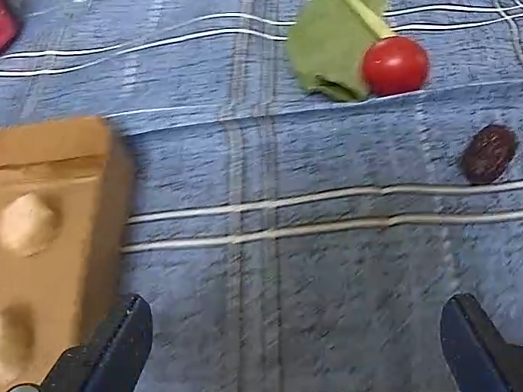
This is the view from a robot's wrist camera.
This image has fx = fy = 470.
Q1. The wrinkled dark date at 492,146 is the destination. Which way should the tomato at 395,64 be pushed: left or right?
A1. Right

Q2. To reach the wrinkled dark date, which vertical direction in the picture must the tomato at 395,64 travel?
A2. Down

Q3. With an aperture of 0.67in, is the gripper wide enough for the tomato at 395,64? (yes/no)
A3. No

